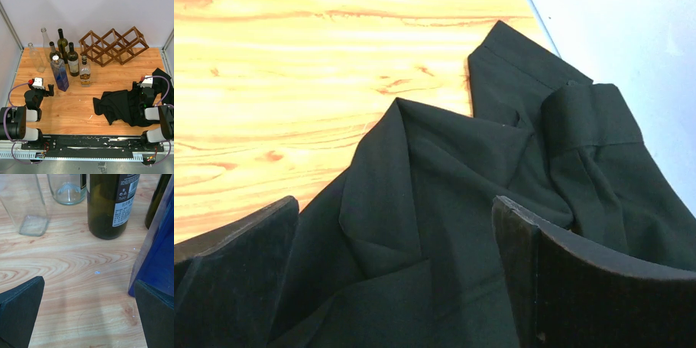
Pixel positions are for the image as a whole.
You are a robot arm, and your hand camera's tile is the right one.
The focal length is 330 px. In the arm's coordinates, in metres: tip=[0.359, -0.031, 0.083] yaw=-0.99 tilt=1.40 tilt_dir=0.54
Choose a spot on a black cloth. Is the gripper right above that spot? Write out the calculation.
Black cloth: at (453, 164)
Spot straight below the gripper: (382, 235)
Offset right in the image ≈ 0.044 m
Offset up in the image ≈ 0.047 m
Image right, in the arm's axes = (cos(yaw), sin(yaw)) = (cos(-0.99), sin(-0.99)) = (0.549, -0.836)
Image up, in the arm's axes = (-sin(yaw), cos(yaw)) = (0.836, 0.549)
Move = offset right × image right + offset up × image up = 0.044 × (0.549, -0.836) + 0.047 × (0.836, 0.549) = (0.063, -0.011) m
Goal = tip + move = (0.359, -0.031) + (0.063, -0.011) = (0.422, -0.042) m
Length of the move = √(0.063² + (-0.011)²) = 0.064 m
Lined up (within 0.02 m)? 0.064 ≥ 0.02, so no
